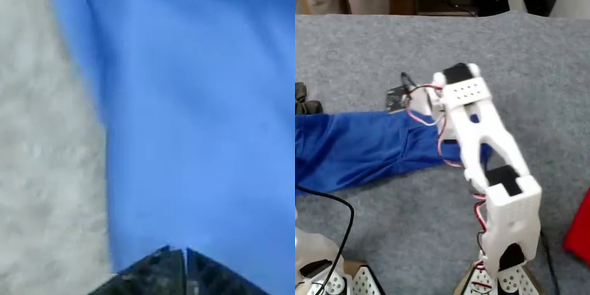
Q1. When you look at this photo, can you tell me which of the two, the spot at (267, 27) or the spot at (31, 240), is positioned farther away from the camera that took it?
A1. Seen from the camera, of the spot at (267, 27) and the spot at (31, 240) the further one is the spot at (31, 240).

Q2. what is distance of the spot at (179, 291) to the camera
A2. The camera sees the spot at (179, 291) at a depth of 12.1 cm.

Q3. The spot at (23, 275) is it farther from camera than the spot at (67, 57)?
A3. Yes

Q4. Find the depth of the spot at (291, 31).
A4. The spot at (291, 31) is at a depth of 14.9 cm.

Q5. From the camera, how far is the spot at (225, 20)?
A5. The camera is separated from the spot at (225, 20) by 14.7 cm.

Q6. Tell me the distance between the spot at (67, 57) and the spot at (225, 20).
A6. The estimated distance from the spot at (225, 20) to the spot at (67, 57) is 4.7 cm.

